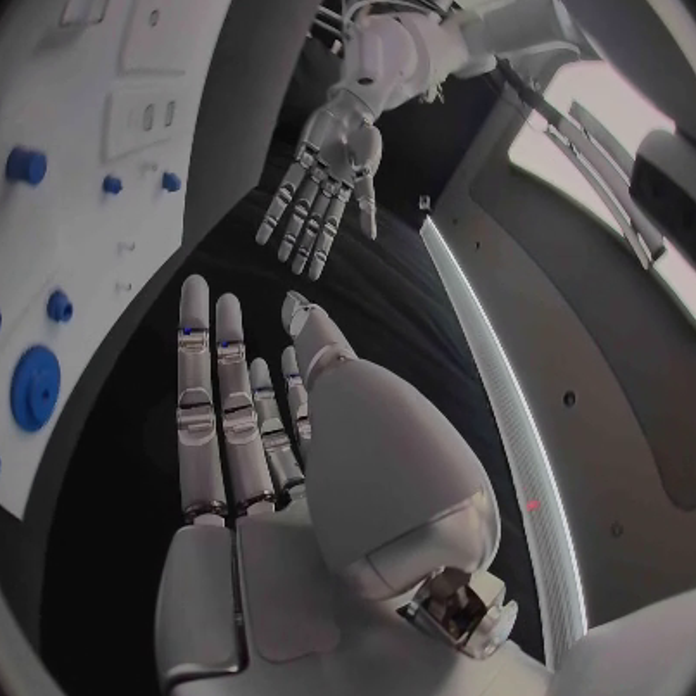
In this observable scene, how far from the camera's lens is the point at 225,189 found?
1.532ft

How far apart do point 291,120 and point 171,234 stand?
3.910ft

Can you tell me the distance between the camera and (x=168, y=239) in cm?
28.6

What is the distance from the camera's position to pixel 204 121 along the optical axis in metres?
0.266

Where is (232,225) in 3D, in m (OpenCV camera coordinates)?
(-0.513, -0.434, 0.904)

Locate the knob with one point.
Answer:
(37,387)

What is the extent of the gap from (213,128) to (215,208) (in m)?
0.165

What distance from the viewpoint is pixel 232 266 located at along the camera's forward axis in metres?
0.770

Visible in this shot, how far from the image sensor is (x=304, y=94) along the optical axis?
3.087 ft

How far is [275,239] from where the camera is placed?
99.1 cm

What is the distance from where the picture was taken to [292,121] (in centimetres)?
108.5

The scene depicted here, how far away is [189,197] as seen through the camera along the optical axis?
31.7cm

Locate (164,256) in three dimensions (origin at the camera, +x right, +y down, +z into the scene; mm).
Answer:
(-288, -116, 290)
